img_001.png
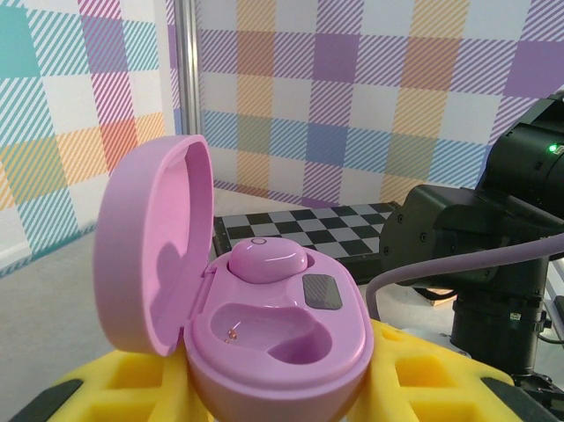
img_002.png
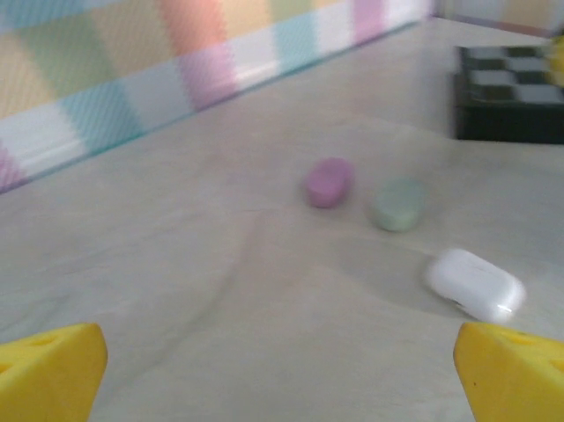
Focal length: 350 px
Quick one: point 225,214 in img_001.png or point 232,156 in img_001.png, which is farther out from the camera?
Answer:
point 232,156 in img_001.png
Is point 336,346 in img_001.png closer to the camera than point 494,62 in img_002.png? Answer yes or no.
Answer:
yes
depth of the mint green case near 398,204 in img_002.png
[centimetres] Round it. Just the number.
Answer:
31
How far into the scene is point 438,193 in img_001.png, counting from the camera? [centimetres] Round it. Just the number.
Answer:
23
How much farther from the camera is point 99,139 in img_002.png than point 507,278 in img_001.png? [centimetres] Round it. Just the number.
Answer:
27
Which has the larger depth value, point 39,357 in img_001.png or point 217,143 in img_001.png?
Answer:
point 217,143 in img_001.png
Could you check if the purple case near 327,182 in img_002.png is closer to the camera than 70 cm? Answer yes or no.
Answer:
yes
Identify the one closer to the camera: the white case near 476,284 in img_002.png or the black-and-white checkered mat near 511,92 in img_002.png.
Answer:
white case
